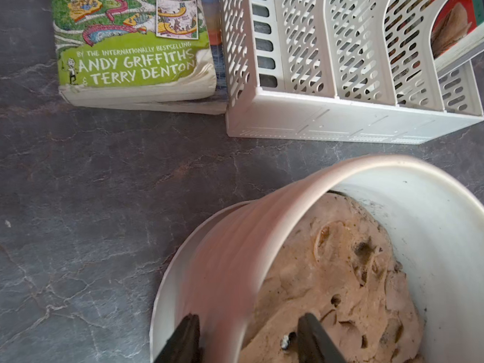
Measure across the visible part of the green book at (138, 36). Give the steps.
Physical size ≈ 12.8 cm
Edge pixels: (55, 44), (207, 30)
Size in the image = √((207 − 55)² + (44 − 30)²) = 153 px
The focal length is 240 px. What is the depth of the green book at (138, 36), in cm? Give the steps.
Distance = focal length × physical size ÷ size in the image = 240 × 12.8 ÷ 153 = 20.1 cm
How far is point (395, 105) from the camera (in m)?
0.261
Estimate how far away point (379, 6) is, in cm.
27.5
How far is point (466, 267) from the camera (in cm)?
15.7
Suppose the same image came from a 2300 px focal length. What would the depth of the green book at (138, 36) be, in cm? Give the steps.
Distance = focal length × physical size ÷ size in the image = 2300 × 12.8 ÷ 153 = 192.4 cm
